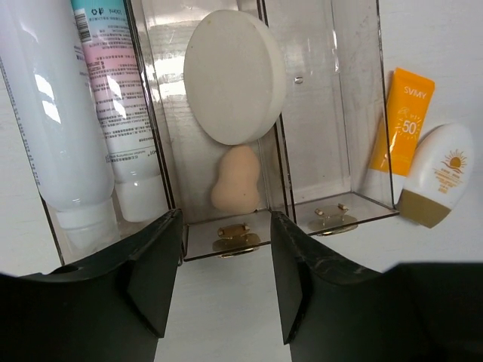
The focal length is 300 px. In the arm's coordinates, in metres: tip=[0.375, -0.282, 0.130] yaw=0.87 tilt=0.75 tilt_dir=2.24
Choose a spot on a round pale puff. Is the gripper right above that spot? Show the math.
Round pale puff: at (234, 75)
Spot straight below the gripper: (207, 183)
Offset right in the image ≈ 0.015 m
Offset up in the image ≈ 0.079 m
Image right, in the arm's axes = (cos(yaw), sin(yaw)) = (cos(0.87), sin(0.87)) = (0.645, 0.764)
Image up, in the arm's axes = (-sin(yaw), cos(yaw)) = (-0.764, 0.645)
Move = offset right * image right + offset up * image up = 0.015 * (0.645, 0.764) + 0.079 * (-0.764, 0.645) = (-0.051, 0.062) m
Target = tip + move = (0.375, -0.282) + (-0.051, 0.062) = (0.324, -0.220) m
Length of the move = sqrt((-0.051)^2 + 0.062^2) = 0.080 m
Lined up (within 0.02 m)? 0.080 >= 0.02, so no
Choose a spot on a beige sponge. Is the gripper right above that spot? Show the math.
Beige sponge: at (235, 181)
Spot straight below the gripper: (207, 183)
Offset right in the image ≈ 0.019 m
Offset up in the image ≈ 0.007 m
Image right, in the arm's axes = (cos(yaw), sin(yaw)) = (cos(0.87), sin(0.87)) = (0.645, 0.764)
Image up, in the arm's axes = (-sin(yaw), cos(yaw)) = (-0.764, 0.645)
Move = offset right * image right + offset up * image up = 0.019 * (0.645, 0.764) + 0.007 * (-0.764, 0.645) = (0.007, 0.019) m
Target = tip + move = (0.375, -0.282) + (0.007, 0.019) = (0.382, -0.263) m
Length of the move = sqrt(0.007^2 + 0.019^2) = 0.02025 m
Lined up (within 0.02 m)? 0.02025 >= 0.02, so no
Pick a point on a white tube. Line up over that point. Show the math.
White tube: at (45, 113)
Spot straight below the gripper: (207, 183)
Offset right in the image ≈ -0.095 m
Offset up in the image ≈ 0.053 m
Image right, in the arm's axes = (cos(yaw), sin(yaw)) = (cos(0.87), sin(0.87)) = (0.645, 0.764)
Image up, in the arm's axes = (-sin(yaw), cos(yaw)) = (-0.764, 0.645)
Move = offset right * image right + offset up * image up = -0.095 * (0.645, 0.764) + 0.053 * (-0.764, 0.645) = (-0.102, -0.038) m
Target = tip + move = (0.375, -0.282) + (-0.102, -0.038) = (0.273, -0.320) m
Length of the move = sqrt((-0.102)^2 + (-0.038)^2) = 0.109 m
Lined up already (within 0.02 m)? 0.109 >= 0.02, so no
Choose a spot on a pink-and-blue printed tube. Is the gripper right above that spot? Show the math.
Pink-and-blue printed tube: at (117, 90)
Spot straight below the gripper: (207, 183)
Offset right in the image ≈ -0.061 m
Offset up in the image ≈ 0.070 m
Image right, in the arm's axes = (cos(yaw), sin(yaw)) = (cos(0.87), sin(0.87)) = (0.645, 0.764)
Image up, in the arm's axes = (-sin(yaw), cos(yaw)) = (-0.764, 0.645)
Move = offset right * image right + offset up * image up = -0.061 * (0.645, 0.764) + 0.070 * (-0.764, 0.645) = (-0.093, -0.001) m
Target = tip + move = (0.375, -0.282) + (-0.093, -0.001) = (0.282, -0.283) m
Length of the move = sqrt((-0.093)^2 + (-0.001)^2) = 0.093 m
Lined up (within 0.02 m)? 0.093 >= 0.02, so no
